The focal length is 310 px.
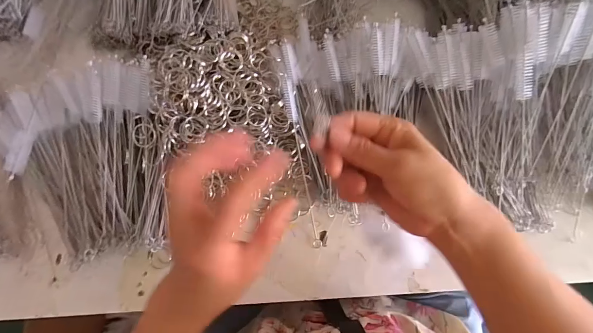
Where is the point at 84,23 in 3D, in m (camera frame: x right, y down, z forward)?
(-0.271, -0.183, 0.399)

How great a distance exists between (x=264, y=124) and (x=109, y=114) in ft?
0.553

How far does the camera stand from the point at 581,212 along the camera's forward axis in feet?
1.276

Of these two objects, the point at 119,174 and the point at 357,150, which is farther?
the point at 119,174

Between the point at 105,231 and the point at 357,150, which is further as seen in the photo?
the point at 105,231

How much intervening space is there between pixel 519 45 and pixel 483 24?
0.043 metres

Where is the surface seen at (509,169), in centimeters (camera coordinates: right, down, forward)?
(25.3, 0.4, 37.1)

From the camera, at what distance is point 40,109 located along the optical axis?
34.2cm

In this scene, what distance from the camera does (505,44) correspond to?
340 mm

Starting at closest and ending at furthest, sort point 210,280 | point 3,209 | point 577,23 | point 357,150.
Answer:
point 210,280 → point 357,150 → point 577,23 → point 3,209

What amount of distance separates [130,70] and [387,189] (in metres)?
0.301

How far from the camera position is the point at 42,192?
0.346 metres

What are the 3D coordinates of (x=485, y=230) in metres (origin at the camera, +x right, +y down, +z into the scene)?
(0.131, 0.044, 0.216)

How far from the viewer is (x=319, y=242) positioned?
1.200ft

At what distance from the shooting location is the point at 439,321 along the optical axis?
1.241ft

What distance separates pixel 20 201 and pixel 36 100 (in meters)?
0.115

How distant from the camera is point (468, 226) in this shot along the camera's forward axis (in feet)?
0.703

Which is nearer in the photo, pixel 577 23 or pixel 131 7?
pixel 577 23

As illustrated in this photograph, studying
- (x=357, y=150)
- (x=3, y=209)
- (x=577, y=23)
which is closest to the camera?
(x=357, y=150)

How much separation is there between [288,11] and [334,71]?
13.1cm

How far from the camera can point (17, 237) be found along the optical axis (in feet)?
1.109

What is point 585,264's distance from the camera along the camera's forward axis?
387mm

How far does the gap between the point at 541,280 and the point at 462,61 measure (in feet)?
0.779
